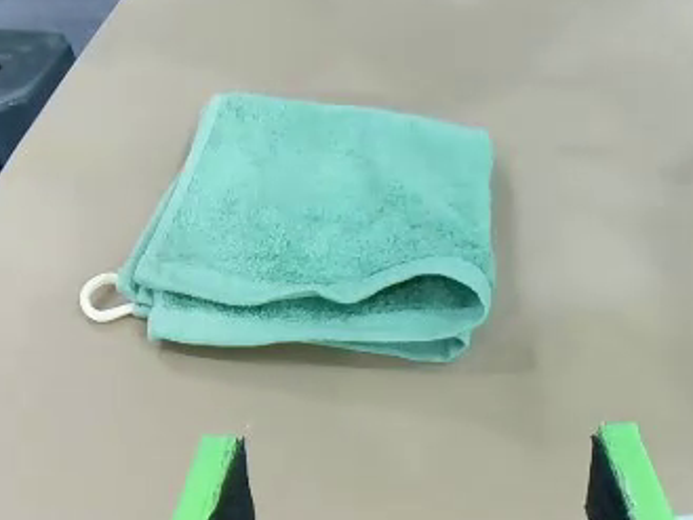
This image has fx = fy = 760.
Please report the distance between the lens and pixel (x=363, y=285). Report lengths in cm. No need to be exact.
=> Around 38 cm
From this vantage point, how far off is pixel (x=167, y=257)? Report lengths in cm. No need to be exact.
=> Around 40 cm
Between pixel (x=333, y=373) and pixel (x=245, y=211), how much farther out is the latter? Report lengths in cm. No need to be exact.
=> Around 7 cm
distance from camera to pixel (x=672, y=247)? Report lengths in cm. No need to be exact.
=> Around 42 cm
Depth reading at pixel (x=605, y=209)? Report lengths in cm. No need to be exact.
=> Around 44 cm
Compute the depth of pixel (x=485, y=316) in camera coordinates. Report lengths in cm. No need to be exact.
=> Around 37 cm
